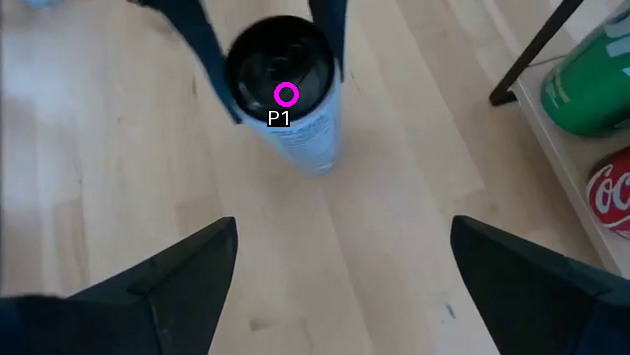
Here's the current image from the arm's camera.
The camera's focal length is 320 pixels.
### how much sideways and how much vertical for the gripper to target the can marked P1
left 0.025 m, then up 0.038 m

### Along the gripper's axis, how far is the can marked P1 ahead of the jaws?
approx. 0.064 m

